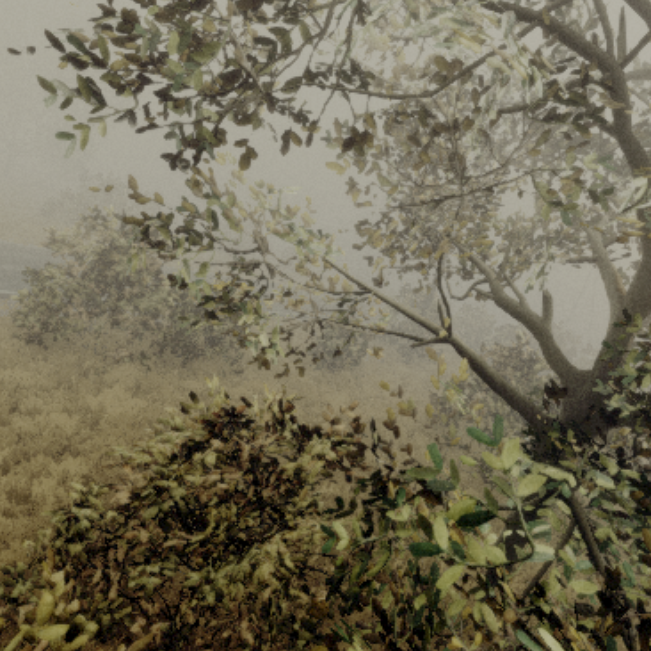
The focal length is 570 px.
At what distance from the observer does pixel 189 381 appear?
13573 mm

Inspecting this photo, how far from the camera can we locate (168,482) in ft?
14.6

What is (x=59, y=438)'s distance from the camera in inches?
377

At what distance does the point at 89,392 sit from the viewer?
1139 cm

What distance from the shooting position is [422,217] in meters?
9.39

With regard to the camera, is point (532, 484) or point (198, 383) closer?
point (532, 484)

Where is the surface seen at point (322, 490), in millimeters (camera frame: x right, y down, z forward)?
(-14, 2866, 9569)

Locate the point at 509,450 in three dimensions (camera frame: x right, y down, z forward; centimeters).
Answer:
(93, 64, 271)

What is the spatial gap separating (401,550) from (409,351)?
71.9 feet

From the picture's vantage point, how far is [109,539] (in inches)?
203

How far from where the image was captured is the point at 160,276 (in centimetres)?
1454

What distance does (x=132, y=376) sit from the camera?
40.7ft

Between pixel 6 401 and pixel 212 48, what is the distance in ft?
29.1

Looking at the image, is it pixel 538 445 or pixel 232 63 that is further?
pixel 538 445

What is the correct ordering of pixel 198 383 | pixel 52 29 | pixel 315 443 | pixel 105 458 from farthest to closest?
pixel 52 29 → pixel 198 383 → pixel 105 458 → pixel 315 443

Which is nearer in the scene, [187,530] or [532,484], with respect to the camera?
[532,484]

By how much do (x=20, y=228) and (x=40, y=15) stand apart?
24.5 meters

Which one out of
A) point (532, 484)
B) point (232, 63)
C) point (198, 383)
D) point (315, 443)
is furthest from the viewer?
point (198, 383)

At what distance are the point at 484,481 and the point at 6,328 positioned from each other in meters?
11.2

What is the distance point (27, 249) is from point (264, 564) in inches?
883

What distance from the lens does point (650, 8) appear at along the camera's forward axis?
17.1 ft

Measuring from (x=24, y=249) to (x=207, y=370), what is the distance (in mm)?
12566
